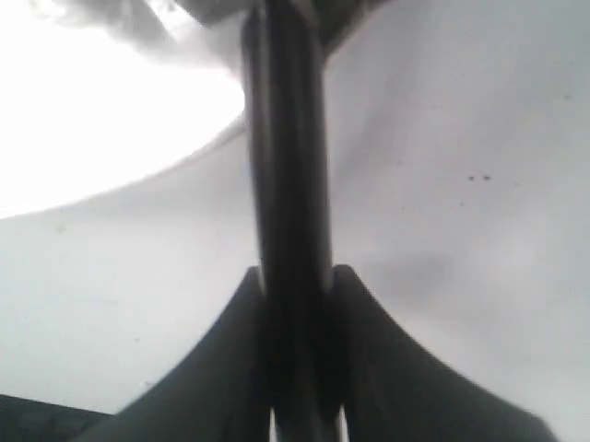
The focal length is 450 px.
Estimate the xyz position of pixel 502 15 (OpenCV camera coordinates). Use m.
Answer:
(0.041, -0.037, 0.090)

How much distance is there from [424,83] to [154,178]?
7.0cm

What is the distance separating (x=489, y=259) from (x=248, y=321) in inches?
3.01

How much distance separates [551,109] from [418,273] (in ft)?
0.184

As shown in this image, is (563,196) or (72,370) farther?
(72,370)

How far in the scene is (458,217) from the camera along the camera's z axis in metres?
0.120

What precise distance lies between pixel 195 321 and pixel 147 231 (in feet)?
0.128

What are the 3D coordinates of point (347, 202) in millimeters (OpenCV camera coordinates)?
(14, 0, 120)

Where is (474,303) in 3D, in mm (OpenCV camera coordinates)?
(55, 31, 138)

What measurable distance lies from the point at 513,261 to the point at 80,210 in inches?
4.74

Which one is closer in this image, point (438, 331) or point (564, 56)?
point (564, 56)

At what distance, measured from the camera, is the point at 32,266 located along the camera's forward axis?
140 mm

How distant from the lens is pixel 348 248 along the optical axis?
0.425 feet

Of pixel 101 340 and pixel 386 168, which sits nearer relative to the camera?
pixel 386 168

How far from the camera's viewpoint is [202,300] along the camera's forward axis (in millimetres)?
144

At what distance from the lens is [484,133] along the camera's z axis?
106mm

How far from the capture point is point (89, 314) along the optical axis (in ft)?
0.498

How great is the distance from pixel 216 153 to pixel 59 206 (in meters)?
0.048

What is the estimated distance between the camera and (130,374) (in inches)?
6.74

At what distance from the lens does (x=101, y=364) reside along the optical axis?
0.169m

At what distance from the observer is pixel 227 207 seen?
122 mm
